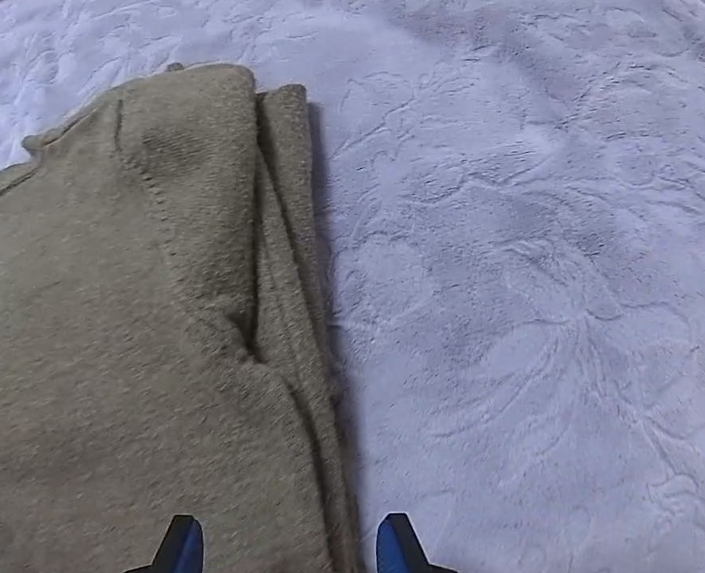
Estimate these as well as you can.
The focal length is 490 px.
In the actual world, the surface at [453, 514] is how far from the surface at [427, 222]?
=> 11.1 cm
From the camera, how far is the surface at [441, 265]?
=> 18.9 cm
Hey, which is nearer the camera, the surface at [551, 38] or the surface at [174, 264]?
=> the surface at [174, 264]
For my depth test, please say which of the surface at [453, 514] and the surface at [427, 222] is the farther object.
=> the surface at [427, 222]
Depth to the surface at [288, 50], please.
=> 25.4 cm
